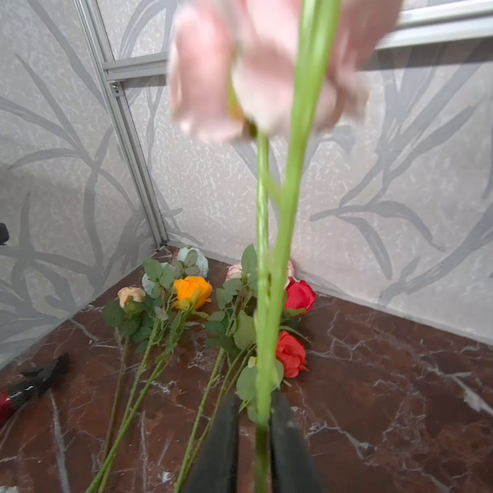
Teleop question: on the wrist feed, do I drive up or down to aim at the long green stem at pixel (267, 329)? up
